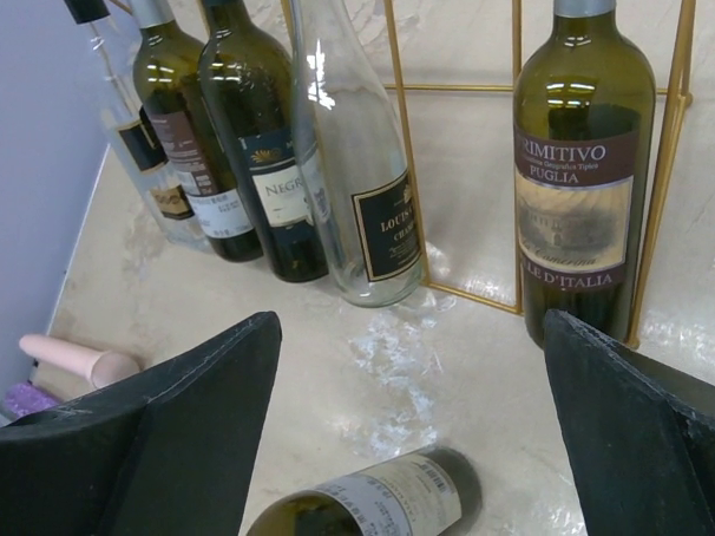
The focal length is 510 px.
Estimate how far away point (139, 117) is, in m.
0.463
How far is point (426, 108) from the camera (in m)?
0.501
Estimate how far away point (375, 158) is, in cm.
36.0
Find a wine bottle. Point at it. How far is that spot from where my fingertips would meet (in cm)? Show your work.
Where the fingertips would meet: pixel (406, 350), depth: about 14.8 cm
Wine bottle: pixel (585, 90), depth: about 24.9 cm
Forward = object depth - fingertip depth = 24.9 - 14.8 = 10.1 cm
Right of the fingertips: about 8.6 cm
Down from the fingertips: about -10.9 cm
Straight-line distance = sqrt(forward^2 + right^2 + down^2) = sqrt(10.1^2 + 8.6^2 + (-10.9)^2) = 17.2 cm
